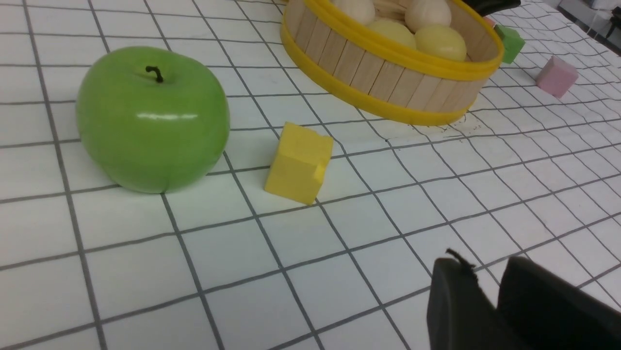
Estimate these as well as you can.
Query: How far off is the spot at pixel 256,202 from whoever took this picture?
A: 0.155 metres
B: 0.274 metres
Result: B
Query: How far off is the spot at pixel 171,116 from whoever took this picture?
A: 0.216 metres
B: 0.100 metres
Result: A
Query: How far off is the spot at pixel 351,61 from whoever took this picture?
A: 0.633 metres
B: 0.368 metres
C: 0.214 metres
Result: B
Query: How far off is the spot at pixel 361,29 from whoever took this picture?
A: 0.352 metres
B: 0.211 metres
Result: A
